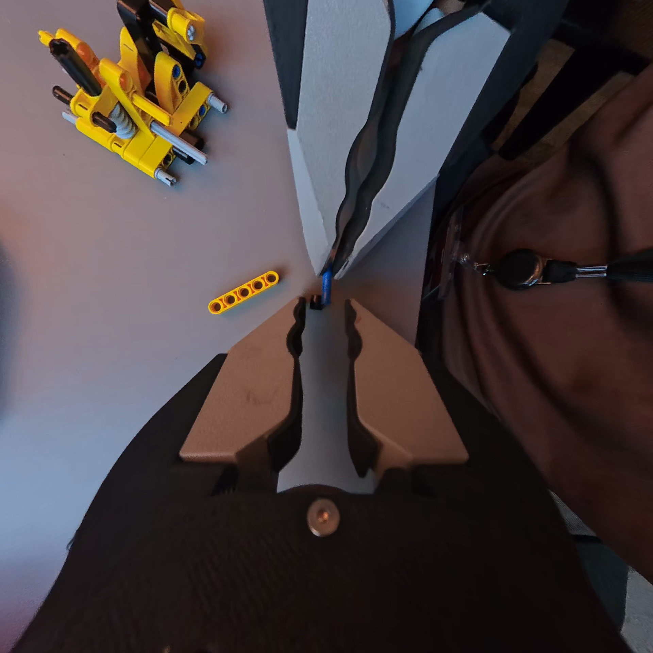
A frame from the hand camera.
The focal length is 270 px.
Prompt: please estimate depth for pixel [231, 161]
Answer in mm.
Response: Estimated at 149 mm.

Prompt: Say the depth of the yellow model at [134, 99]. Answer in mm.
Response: 114 mm.

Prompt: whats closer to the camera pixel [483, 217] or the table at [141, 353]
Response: The table at [141, 353], I think.

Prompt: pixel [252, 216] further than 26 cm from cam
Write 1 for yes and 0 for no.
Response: 0

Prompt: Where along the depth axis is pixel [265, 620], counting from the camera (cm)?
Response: It's 3.9 cm away.

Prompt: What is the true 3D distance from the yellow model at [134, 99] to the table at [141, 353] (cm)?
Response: That's roughly 11.3 cm.

